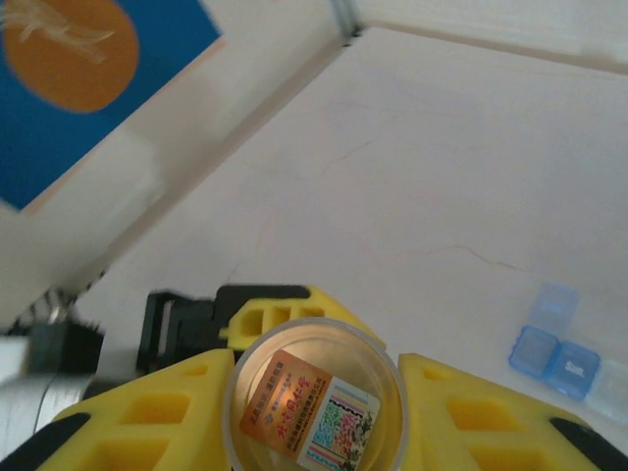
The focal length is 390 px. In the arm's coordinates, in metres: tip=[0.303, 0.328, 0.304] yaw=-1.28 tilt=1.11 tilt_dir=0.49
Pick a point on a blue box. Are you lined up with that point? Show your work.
Blue box: at (572, 368)
Where the gripper would land if it went straight down: (317, 373)
Error right in the image: about 0.108 m
Error up in the image: about 0.058 m
Image right, in the arm's axes = (cos(yaw), sin(yaw)) = (cos(-1.28), sin(-1.28)) = (0.287, -0.958)
Image up, in the arm's axes = (-sin(yaw), cos(yaw)) = (0.958, 0.287)
Move = error right * image right + error up * image up = 0.108 * (0.287, -0.958) + 0.058 * (0.958, 0.287) = (0.087, -0.087) m
Target = tip + move = (0.303, 0.328) + (0.087, -0.087) = (0.390, 0.241) m
Distance to move = sqrt(0.087^2 + (-0.087)^2) = 0.123 m
Lined up (within 0.02 m)? 0.123 >= 0.02, so no
